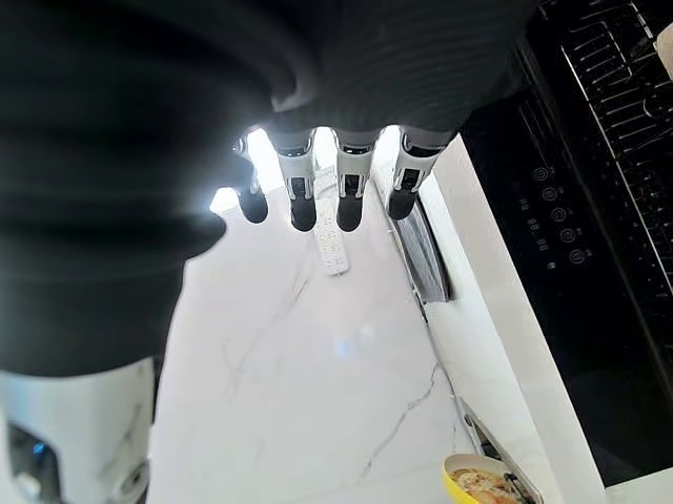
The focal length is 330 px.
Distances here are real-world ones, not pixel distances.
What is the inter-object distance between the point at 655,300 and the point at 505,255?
0.177 m

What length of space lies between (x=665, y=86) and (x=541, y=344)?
0.348 meters

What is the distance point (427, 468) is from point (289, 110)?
3.209 feet

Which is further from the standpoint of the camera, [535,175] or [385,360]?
[385,360]

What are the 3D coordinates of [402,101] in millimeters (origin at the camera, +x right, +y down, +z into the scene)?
(19, -40, 79)

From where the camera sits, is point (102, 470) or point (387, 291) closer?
point (102, 470)

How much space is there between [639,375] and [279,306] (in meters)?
0.747

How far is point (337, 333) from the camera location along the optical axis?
0.907 meters

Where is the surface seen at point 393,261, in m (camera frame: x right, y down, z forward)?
(0.195, -0.019, 0.893)

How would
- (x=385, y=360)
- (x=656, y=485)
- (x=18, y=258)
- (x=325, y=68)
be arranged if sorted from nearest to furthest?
(x=18, y=258) < (x=325, y=68) < (x=656, y=485) < (x=385, y=360)

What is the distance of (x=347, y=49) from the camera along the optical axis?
6.3 cm

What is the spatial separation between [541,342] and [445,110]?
1.078ft

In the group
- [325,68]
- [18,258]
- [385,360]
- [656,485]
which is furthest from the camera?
[385,360]

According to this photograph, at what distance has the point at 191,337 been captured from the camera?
961 mm

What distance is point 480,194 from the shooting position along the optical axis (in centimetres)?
35.0

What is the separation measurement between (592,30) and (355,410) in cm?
85.5

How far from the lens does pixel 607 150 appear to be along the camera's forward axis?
0.380m

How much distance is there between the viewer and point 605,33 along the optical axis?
0.387 meters

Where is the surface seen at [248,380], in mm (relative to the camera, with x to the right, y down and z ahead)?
(-204, 314, 932)

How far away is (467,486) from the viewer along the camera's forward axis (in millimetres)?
520

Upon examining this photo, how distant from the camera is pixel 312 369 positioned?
910 mm

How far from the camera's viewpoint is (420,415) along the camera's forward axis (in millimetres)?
855
